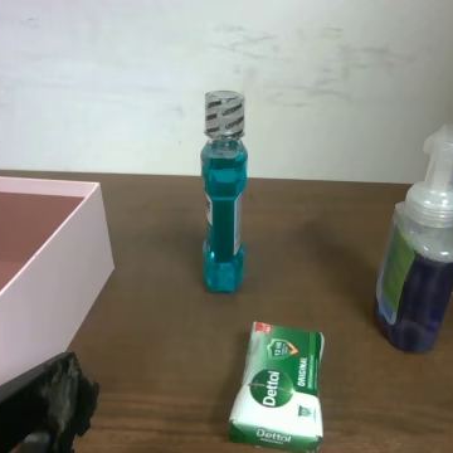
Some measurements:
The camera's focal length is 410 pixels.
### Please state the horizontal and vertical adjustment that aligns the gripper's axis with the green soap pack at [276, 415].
left: 0.3 cm, down: 13.3 cm

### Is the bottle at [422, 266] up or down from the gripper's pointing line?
down

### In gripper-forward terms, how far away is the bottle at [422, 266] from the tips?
18.8 cm

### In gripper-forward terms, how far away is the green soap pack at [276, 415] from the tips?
10.2 cm

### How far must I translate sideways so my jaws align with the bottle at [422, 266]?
right: 10.3 cm

